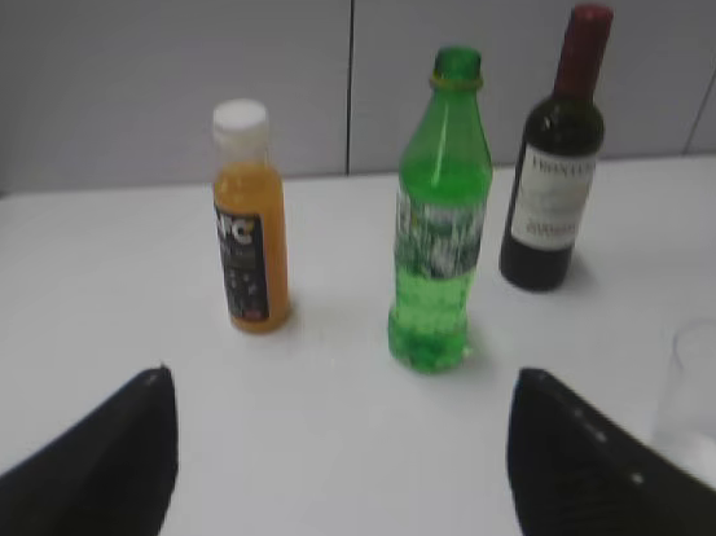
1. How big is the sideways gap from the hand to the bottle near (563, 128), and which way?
Right by 6.9 in
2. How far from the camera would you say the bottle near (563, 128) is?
19.4 in
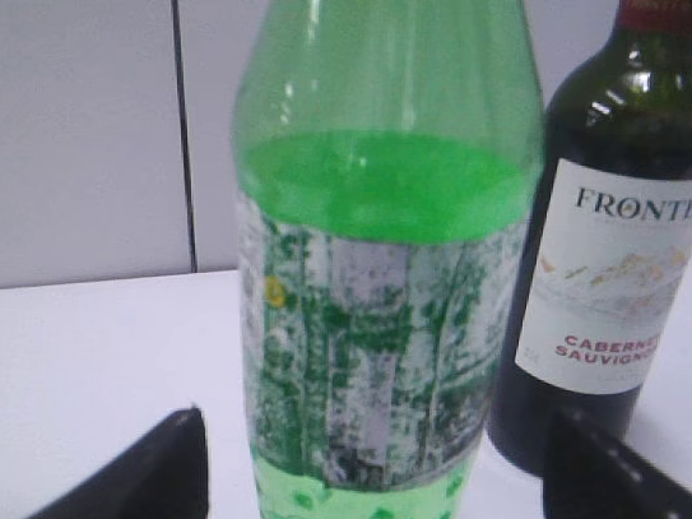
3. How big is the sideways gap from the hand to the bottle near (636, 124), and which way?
Right by 3.3 in
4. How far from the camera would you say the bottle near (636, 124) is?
7.8 in
